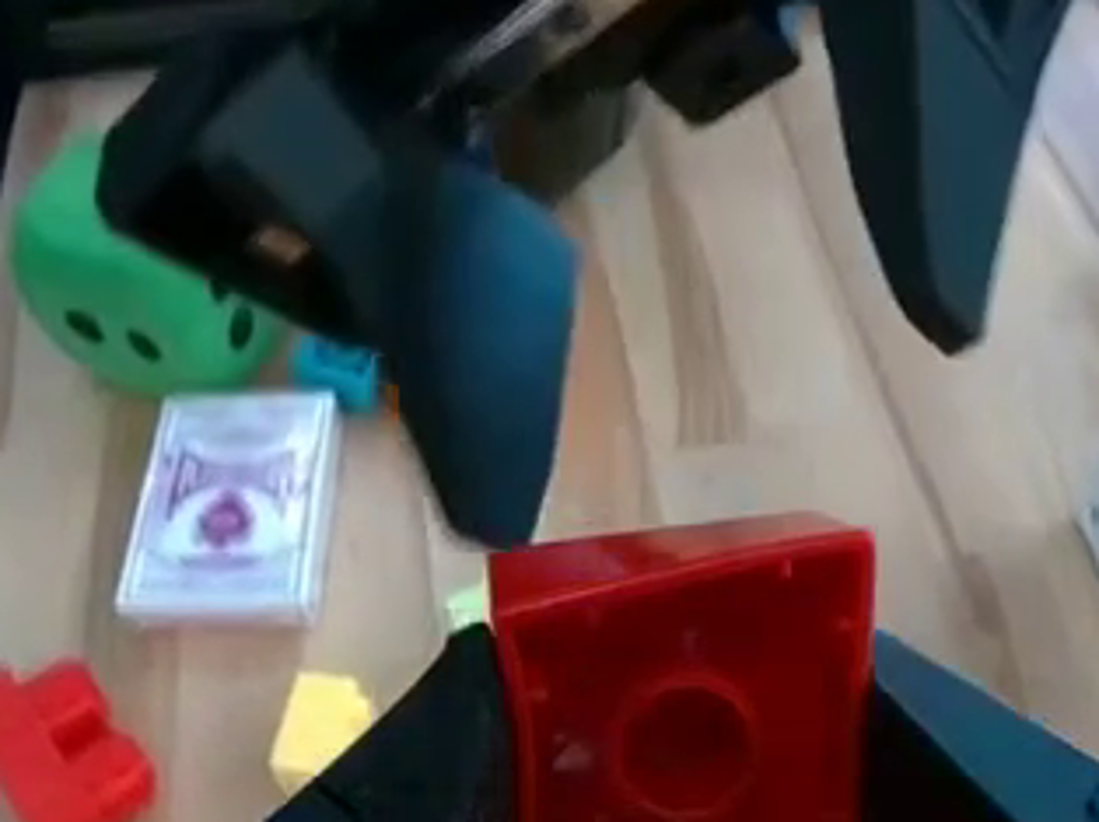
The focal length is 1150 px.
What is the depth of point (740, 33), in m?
0.184
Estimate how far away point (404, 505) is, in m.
0.431
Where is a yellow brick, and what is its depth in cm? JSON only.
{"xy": [327, 715], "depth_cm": 35.1}
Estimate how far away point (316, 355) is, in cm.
44.6
